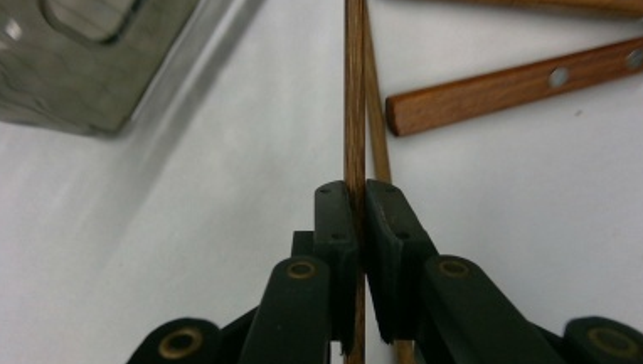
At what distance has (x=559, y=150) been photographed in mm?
143

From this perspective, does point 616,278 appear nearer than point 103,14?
No

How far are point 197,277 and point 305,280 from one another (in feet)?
0.331

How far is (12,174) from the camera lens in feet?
0.523

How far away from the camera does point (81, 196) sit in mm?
157

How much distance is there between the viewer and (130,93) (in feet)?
0.473

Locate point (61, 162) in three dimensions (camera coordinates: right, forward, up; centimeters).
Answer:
(-11.2, 15.8, 0.8)

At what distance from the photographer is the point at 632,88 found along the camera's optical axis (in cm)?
14.1

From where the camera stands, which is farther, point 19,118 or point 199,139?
point 199,139

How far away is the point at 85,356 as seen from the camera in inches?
6.11

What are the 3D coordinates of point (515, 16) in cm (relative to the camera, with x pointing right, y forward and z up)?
(7.8, 14.5, 6.6)

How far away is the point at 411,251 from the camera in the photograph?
0.241ft

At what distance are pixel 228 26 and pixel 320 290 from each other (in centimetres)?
12.8

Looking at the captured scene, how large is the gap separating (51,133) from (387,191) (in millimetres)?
150

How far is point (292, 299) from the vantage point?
0.203 feet

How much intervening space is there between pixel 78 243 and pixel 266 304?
0.442 ft

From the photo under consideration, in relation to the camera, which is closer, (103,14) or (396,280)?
(396,280)

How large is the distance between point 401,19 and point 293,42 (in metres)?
0.045

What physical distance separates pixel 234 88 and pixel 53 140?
0.273ft

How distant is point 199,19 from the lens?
154 mm

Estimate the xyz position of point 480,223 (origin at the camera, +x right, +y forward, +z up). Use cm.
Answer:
(6.4, 14.5, -1.7)

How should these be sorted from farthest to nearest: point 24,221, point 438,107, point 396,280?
point 24,221
point 438,107
point 396,280

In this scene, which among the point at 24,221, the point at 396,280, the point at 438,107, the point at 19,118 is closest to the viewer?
the point at 396,280
